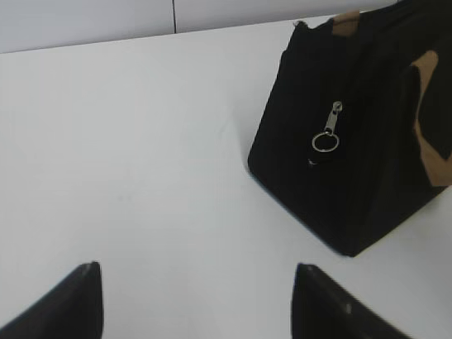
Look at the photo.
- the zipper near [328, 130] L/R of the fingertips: Right.
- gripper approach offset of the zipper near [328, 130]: 26.7 centimetres.
